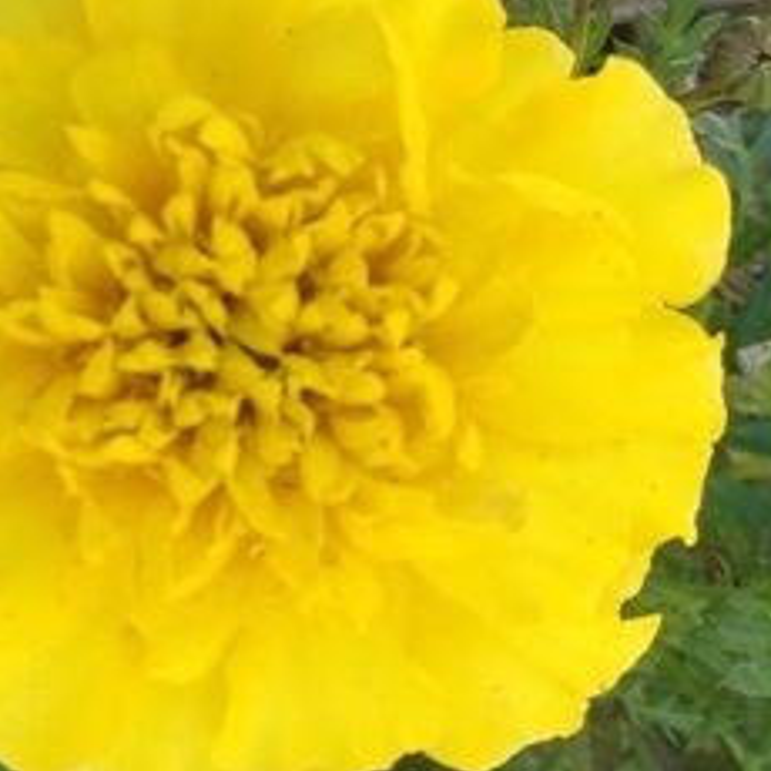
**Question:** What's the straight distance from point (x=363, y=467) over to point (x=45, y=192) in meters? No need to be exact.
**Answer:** 0.03

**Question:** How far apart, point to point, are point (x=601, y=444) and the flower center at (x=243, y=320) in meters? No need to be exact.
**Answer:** 0.03

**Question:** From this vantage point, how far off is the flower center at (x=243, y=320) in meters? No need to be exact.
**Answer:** 0.25

